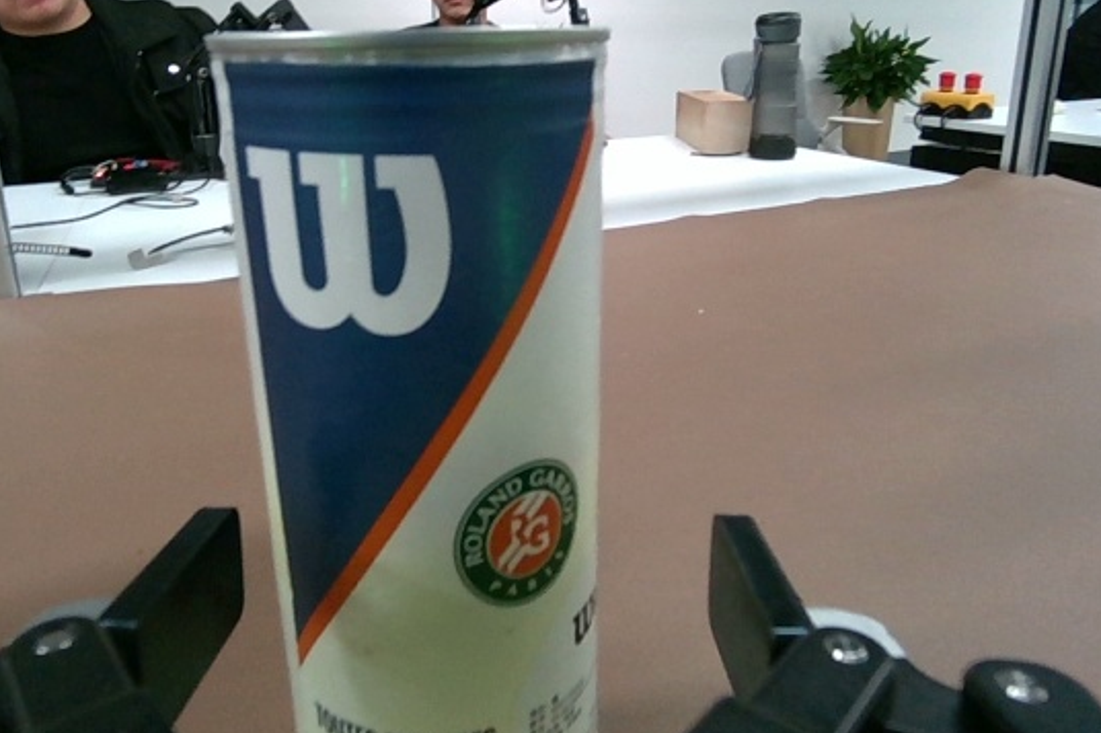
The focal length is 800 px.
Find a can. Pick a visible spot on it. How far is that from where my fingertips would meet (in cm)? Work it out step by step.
Where the fingertips would meet: at (478, 562), depth ≈ 16.4 cm
Can: at (422, 378), depth ≈ 13.5 cm
Forward = object depth - fingertip depth = 13.5 - 16.4 = -2.9 cm
Right of the fingertips ≈ -0.8 cm
Down from the fingertips ≈ -4.2 cm
Distance = √(forward² + right² + down²) = √((-2.9)² + (-0.8)² + (-4.2)²) = 5.2 cm
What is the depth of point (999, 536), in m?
0.33
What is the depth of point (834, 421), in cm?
42.8
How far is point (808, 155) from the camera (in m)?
1.37
